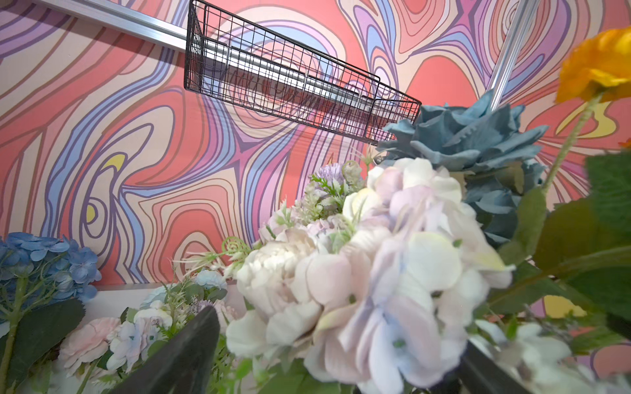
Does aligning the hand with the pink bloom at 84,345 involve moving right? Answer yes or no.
No.
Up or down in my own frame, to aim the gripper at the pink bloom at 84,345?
Down.
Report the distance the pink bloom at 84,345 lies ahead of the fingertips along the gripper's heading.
Approx. 11.7 cm.
